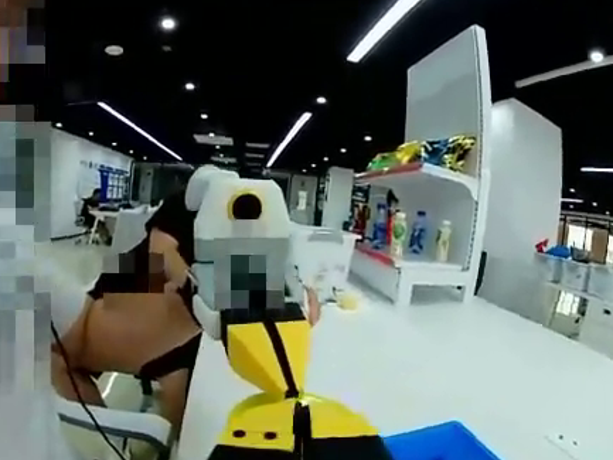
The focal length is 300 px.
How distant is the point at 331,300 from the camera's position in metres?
1.014

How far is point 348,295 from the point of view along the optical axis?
3.472 feet

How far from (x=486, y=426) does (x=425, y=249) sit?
1021mm

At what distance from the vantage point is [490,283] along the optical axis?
1862 millimetres

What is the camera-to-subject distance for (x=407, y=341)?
0.716m

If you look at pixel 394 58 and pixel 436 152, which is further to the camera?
pixel 394 58

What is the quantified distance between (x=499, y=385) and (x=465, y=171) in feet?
2.953

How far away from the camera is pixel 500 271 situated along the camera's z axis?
1840mm

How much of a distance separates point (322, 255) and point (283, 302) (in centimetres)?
92.4

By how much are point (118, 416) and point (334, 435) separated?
1.735 feet

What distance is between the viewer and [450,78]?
4.063ft

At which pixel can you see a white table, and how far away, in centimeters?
(433, 370), 56.6 centimeters

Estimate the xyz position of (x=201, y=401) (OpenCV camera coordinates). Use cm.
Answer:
(-17.1, 27.2, 40.1)

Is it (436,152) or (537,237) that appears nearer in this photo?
(436,152)

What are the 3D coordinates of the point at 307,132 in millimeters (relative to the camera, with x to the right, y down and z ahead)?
(26, -1866, 5479)

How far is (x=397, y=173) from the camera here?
1.188 metres

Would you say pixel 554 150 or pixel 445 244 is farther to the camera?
pixel 554 150

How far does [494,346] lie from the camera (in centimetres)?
68.4
